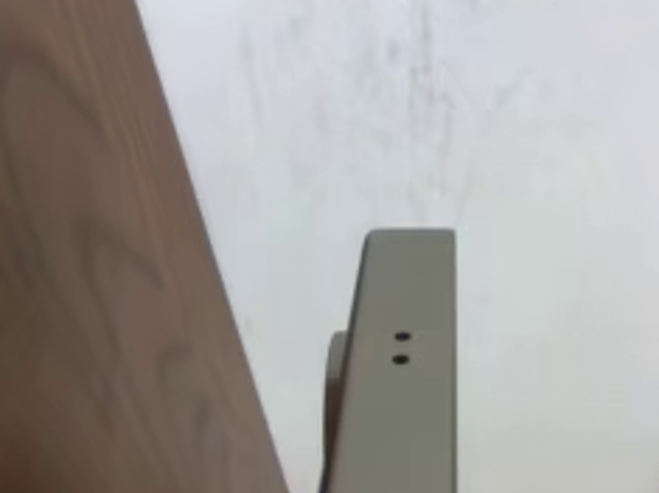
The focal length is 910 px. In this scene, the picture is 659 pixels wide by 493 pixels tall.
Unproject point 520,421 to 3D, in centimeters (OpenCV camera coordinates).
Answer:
(15.8, 14.4, 73.1)

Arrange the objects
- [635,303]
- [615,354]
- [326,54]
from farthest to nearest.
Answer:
[615,354]
[635,303]
[326,54]

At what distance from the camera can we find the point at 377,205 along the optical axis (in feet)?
1.833

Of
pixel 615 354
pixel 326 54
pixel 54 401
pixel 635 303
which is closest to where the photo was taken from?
pixel 54 401

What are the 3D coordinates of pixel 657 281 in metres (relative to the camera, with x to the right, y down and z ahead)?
(0.203, 0.021, 0.550)

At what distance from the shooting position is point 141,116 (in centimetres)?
49.9

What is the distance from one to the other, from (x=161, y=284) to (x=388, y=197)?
14.4cm

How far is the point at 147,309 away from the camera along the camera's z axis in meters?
0.537

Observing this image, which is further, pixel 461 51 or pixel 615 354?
pixel 615 354

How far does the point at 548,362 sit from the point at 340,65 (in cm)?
29.2

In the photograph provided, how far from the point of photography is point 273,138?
535 mm

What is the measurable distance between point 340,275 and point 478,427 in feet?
0.709

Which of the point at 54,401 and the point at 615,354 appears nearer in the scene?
the point at 54,401

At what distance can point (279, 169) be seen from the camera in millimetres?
554

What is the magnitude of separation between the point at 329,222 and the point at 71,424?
0.206 metres

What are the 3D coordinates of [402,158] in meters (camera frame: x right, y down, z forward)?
(0.042, -0.049, 0.522)

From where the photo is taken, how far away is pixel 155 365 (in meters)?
0.562

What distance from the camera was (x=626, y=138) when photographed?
46.8 centimetres

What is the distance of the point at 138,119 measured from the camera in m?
0.495

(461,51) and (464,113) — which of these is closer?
(461,51)

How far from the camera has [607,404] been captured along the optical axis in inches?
26.59

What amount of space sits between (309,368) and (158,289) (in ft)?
0.718

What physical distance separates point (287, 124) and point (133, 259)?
0.113 metres
